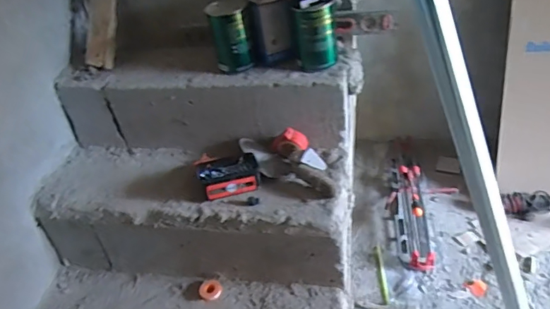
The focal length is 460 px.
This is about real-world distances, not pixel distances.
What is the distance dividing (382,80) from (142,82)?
4.762 ft

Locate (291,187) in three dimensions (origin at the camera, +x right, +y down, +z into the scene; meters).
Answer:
(0.038, 0.077, 1.092)

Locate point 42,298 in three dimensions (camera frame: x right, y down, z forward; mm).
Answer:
(-593, 367, 1179)

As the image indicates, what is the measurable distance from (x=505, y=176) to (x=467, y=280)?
1.950 ft

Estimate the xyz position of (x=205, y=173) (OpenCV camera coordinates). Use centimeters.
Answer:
(-16.7, 4.5, 110.6)

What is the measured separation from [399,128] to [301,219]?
5.234 ft

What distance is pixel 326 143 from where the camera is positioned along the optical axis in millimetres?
1184

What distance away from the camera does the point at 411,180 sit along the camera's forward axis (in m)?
2.099

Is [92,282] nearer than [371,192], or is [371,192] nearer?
[92,282]

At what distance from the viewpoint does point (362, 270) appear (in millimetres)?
1827

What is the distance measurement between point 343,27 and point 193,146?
519mm

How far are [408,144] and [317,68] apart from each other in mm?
1476

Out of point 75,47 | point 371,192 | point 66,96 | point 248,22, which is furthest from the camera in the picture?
point 371,192

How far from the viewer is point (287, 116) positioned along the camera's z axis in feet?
3.798

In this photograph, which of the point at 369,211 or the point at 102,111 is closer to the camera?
the point at 102,111

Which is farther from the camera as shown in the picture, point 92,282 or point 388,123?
point 388,123

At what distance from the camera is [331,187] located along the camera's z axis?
40.16 inches

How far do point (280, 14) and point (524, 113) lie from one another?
4.464 feet

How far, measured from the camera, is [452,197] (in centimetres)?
210.8

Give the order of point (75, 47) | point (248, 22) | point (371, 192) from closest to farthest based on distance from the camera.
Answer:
point (248, 22) < point (75, 47) < point (371, 192)

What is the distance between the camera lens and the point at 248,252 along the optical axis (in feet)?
3.652

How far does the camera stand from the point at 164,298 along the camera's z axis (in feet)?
3.851

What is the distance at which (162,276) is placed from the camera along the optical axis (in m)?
1.253
